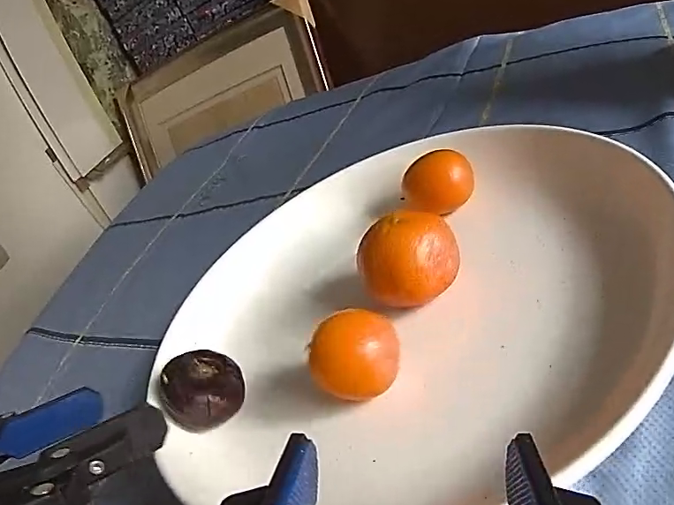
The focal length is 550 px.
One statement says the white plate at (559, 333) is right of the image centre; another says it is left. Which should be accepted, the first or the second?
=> the first
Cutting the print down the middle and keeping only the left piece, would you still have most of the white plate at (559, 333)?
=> no
